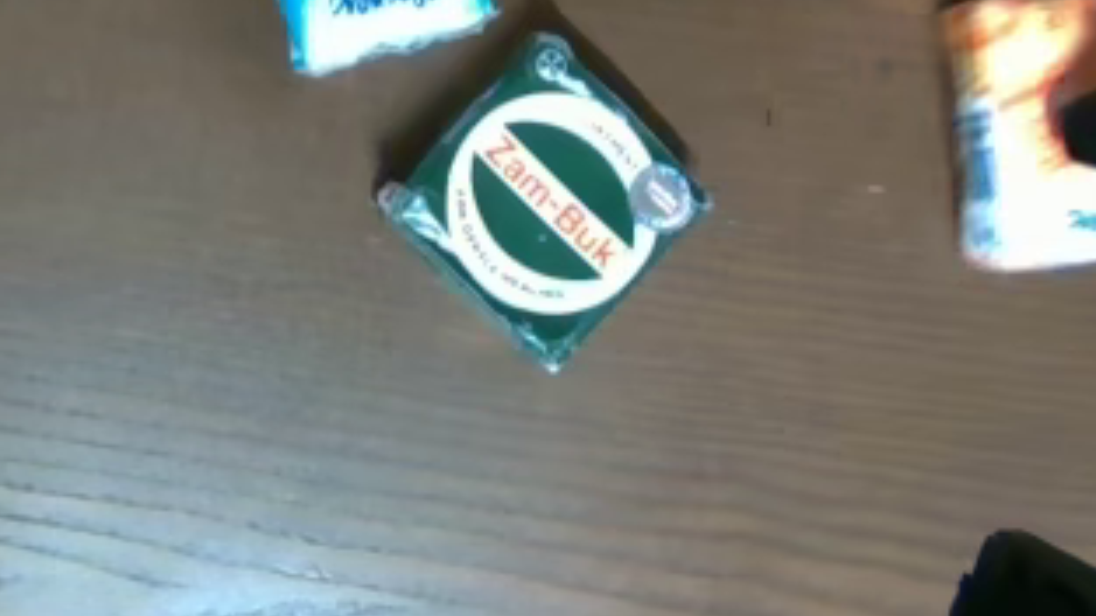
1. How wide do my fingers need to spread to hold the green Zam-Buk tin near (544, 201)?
roughly 6.2 cm
